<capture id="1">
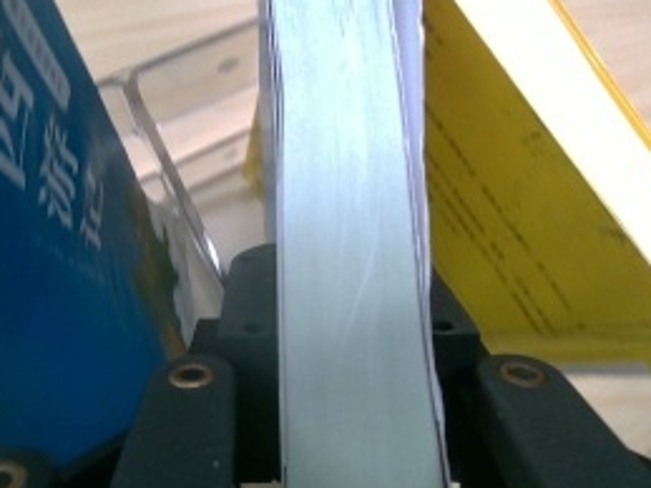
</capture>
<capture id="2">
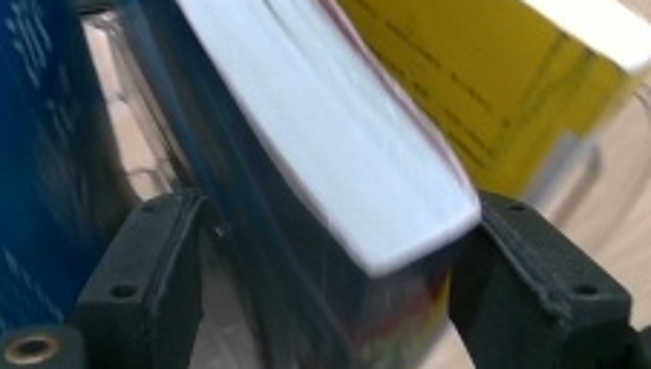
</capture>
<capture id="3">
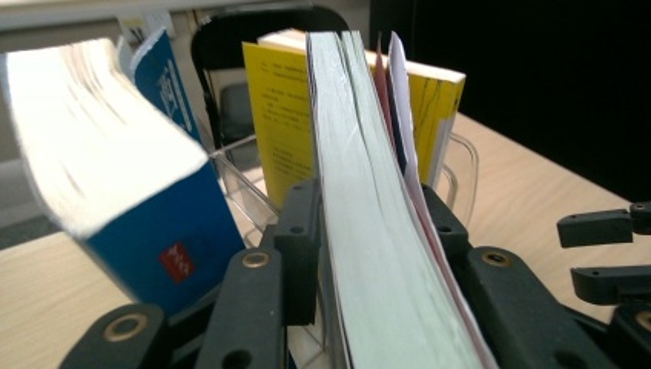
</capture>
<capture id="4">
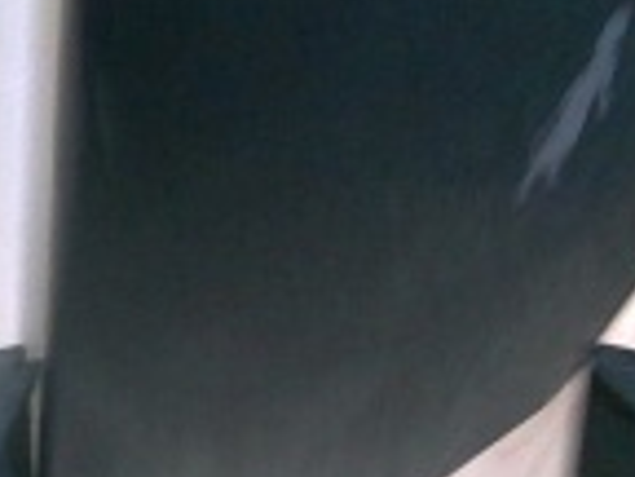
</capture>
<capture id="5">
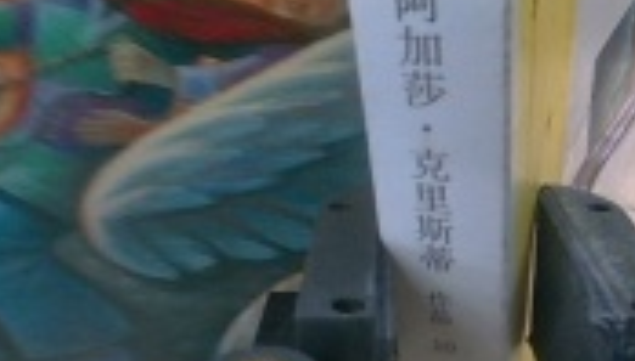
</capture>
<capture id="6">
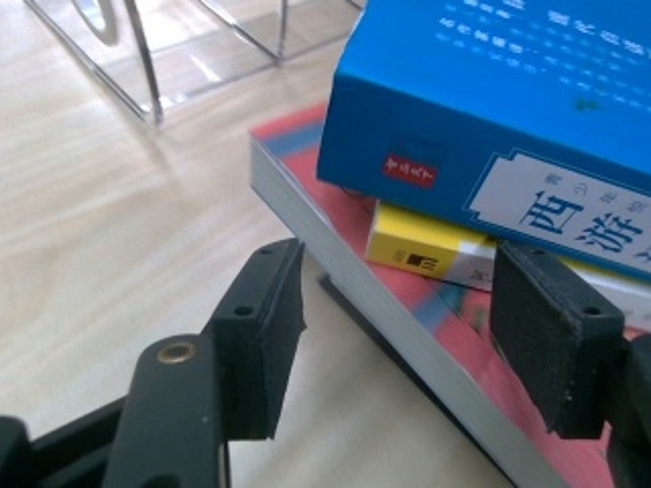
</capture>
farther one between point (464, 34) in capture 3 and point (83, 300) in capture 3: Point (464, 34) in capture 3.
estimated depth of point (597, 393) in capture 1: 34.7 cm.
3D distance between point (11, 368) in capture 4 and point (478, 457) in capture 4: 14.1 cm.
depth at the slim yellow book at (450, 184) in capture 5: 8.0 cm.
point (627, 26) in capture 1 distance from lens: 40.2 cm.
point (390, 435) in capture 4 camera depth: 15.9 cm.
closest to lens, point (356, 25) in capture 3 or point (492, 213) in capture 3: Point (492, 213) in capture 3.
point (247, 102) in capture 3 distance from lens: 120.2 cm.
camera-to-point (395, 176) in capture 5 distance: 8.2 cm.
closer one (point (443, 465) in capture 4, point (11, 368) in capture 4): Point (11, 368) in capture 4.
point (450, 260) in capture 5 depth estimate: 8.6 cm.
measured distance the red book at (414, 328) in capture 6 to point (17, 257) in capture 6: 14.6 cm.
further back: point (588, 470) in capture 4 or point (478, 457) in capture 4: Point (478, 457) in capture 4.
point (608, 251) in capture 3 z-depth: 35.9 cm.
